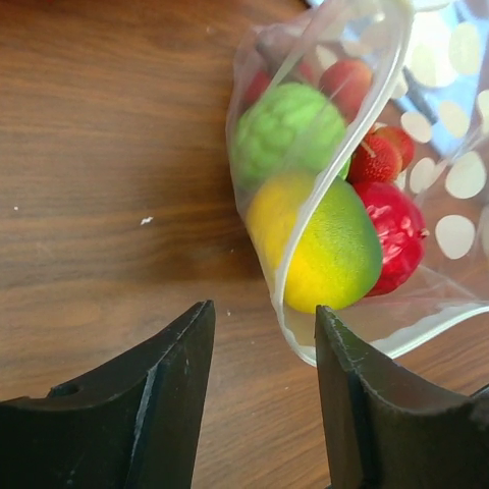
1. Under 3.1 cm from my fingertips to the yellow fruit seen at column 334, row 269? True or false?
False.
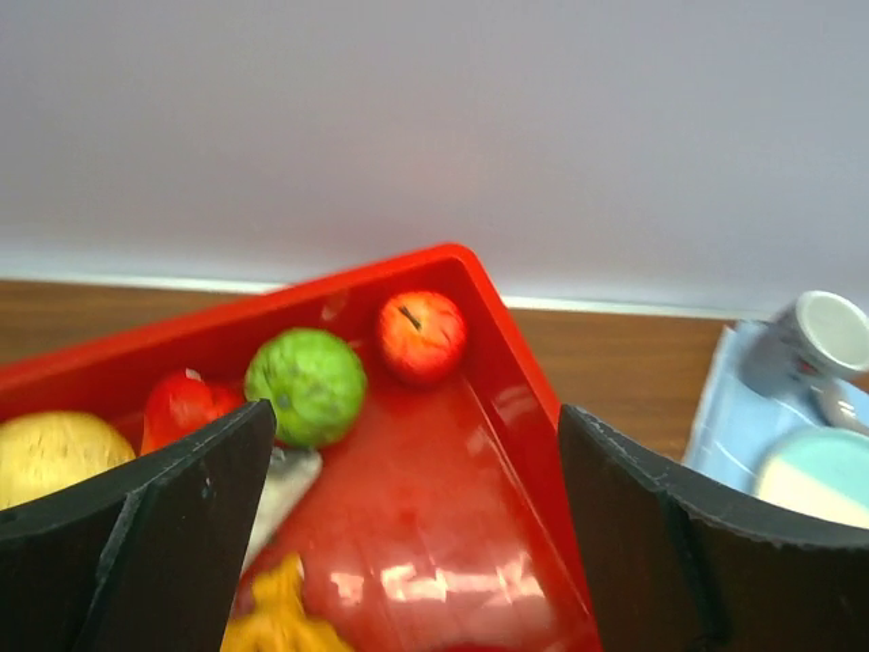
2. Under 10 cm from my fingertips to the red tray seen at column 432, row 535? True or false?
False.
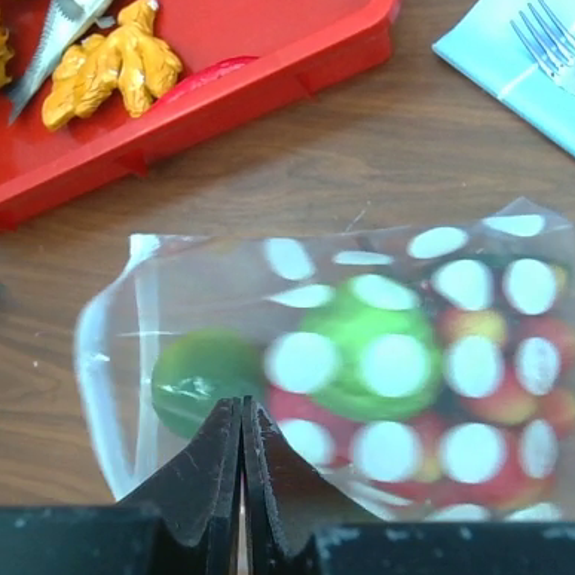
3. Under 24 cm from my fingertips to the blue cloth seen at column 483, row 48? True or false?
False.
